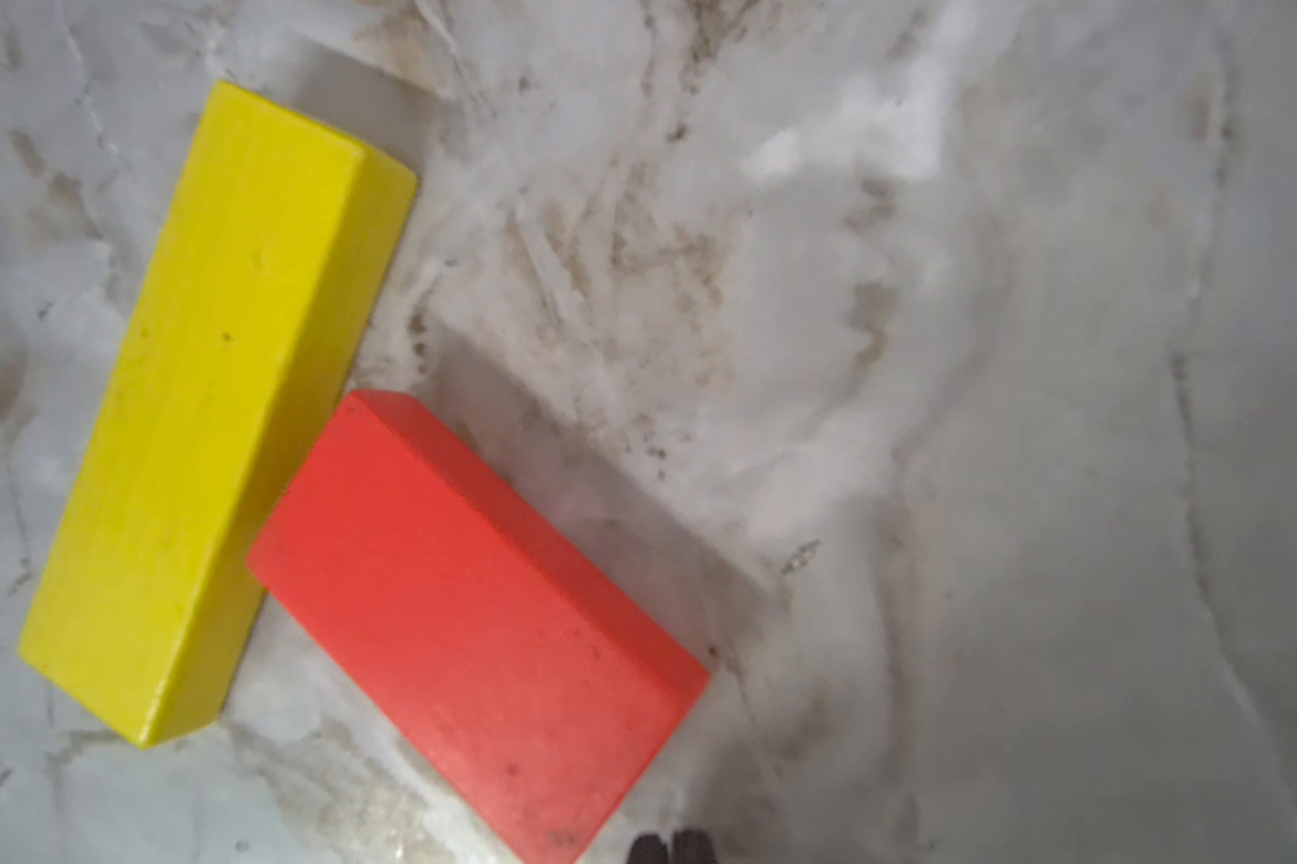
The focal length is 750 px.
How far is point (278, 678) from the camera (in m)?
0.121
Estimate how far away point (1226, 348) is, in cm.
8.8
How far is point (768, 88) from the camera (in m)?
0.102
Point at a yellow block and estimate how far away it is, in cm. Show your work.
Location: (291, 201)
Edges: (97, 715), (320, 124)
Span in the image = √((320 - 97)² + (715 - 124)²) = 632 px
Actual span ≈ 8.8 cm
Depth = focal length · actual span / span in the image = 750 · 8.8 / 632 = 10.4 cm
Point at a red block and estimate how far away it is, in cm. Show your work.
Location: (535, 686)
Edges: (300, 472), (632, 782)
Span in the image = √((632 - 300)² + (782 - 472)²) = 454 px
Actual span ≈ 5.9 cm
Depth = focal length · actual span / span in the image = 750 · 5.9 / 454 = 9.7 cm
